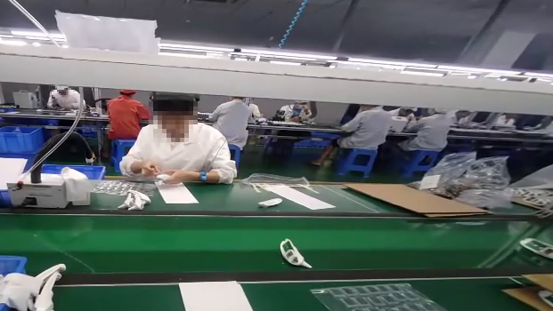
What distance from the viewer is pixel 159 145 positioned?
118.4cm

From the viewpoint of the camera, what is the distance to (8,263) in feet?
1.083

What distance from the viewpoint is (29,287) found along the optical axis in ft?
0.976

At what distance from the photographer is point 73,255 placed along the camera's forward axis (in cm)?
73.2

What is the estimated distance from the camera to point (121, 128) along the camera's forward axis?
303.7 cm

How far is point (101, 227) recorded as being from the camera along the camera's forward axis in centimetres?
77.6

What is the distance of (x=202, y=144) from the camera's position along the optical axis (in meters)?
1.192

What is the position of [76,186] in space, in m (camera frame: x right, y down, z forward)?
(-0.561, 0.095, 0.682)

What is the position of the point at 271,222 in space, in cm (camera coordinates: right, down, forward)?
(-0.4, 34.0, 112.2)

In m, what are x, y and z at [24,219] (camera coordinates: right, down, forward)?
(-0.742, 0.232, 0.627)

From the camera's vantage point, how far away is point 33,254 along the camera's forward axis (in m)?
0.664

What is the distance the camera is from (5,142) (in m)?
2.330
